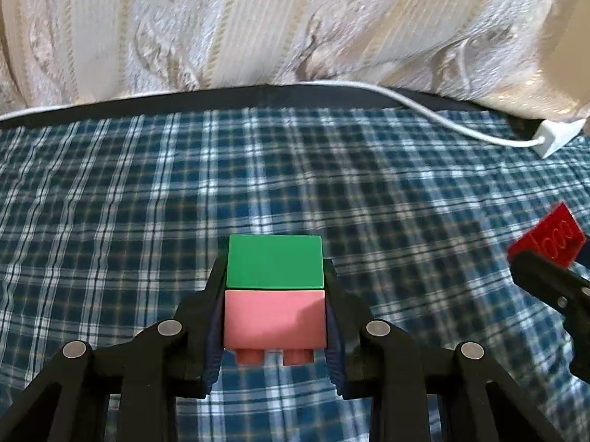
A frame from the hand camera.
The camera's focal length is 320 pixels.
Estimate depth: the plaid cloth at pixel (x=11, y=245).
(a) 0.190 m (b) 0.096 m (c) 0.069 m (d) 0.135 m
a
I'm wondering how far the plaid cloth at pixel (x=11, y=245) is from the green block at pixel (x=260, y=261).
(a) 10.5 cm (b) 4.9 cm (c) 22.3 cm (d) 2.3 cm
c
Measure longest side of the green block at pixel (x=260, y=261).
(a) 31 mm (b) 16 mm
a
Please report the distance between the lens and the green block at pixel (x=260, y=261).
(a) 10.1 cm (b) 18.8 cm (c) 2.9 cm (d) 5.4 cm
a
